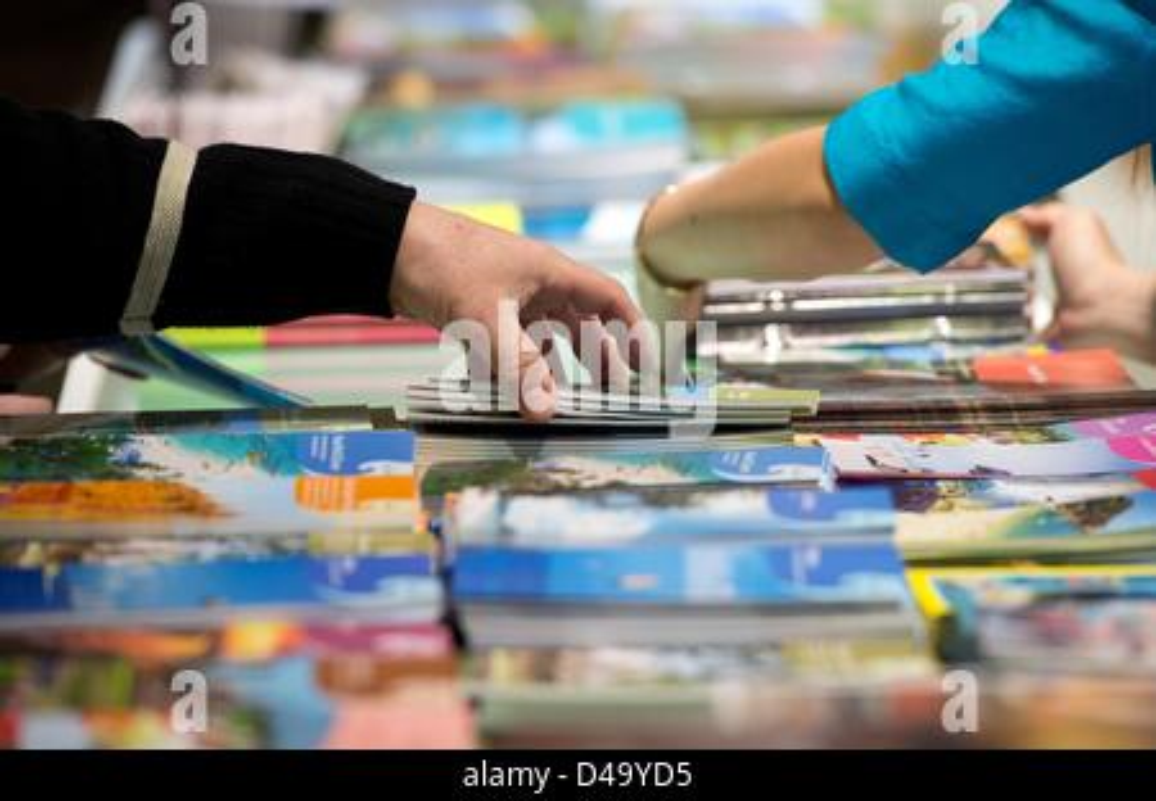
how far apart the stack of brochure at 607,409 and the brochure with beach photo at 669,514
Approx. 0.19 m.
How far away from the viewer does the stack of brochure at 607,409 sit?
Approx. 1.51 m.
